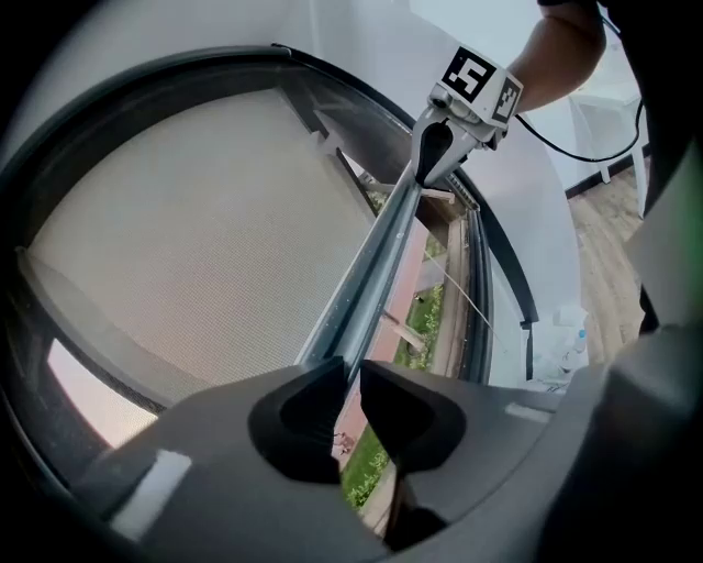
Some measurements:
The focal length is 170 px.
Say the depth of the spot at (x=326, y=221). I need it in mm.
About 479 mm.

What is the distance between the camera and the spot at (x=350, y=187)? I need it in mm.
About 555 mm.

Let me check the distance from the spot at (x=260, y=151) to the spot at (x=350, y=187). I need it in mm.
About 321 mm.

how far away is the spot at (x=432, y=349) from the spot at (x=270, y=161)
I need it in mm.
About 597 mm.

